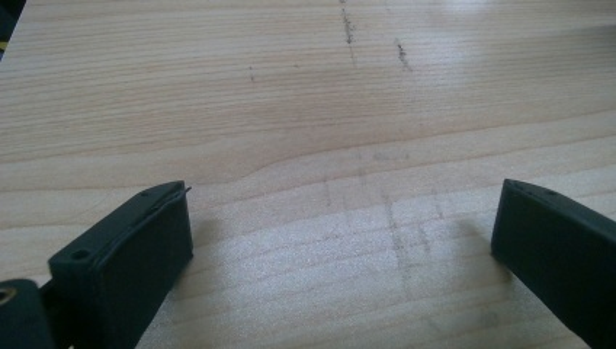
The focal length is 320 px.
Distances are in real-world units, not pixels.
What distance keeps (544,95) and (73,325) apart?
6.69 inches

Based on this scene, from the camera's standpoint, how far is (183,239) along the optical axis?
83mm

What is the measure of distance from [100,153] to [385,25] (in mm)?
134

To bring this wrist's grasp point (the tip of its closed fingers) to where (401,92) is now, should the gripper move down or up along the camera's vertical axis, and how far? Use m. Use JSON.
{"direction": "up", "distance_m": 0.042}

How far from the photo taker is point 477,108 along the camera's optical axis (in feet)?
0.422

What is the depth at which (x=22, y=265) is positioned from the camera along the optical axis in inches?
4.05

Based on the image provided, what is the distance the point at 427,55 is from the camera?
0.459 ft

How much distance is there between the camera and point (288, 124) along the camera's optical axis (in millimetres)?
126

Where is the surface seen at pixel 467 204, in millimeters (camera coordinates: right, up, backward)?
(56, -10, -111)

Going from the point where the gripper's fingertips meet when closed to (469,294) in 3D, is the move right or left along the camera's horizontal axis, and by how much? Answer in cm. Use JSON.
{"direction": "right", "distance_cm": 4.1}

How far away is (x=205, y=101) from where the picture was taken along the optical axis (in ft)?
0.427

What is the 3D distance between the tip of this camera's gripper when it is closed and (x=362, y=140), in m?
0.025

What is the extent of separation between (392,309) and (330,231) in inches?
1.20

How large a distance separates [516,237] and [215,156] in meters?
0.100

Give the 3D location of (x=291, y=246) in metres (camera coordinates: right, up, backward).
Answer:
(-0.006, -0.024, -0.105)

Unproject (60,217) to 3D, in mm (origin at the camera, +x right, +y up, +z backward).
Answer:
(-87, -15, -110)

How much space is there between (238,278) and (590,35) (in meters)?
0.187

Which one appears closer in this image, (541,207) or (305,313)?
(541,207)

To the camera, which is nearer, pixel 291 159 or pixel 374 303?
pixel 374 303

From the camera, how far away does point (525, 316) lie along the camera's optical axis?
95 mm

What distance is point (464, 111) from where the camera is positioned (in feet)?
0.420

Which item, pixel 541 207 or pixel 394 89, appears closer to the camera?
pixel 541 207

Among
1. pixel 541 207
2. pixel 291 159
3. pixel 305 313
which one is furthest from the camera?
pixel 291 159

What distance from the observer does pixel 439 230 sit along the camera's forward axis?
10.7 cm

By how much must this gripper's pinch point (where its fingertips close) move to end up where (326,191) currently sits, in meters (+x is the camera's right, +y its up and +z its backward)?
(-0.003, 0.002, 0.000)

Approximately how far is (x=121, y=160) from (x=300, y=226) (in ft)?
0.238

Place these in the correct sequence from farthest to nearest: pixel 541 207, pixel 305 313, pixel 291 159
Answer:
pixel 291 159 → pixel 305 313 → pixel 541 207
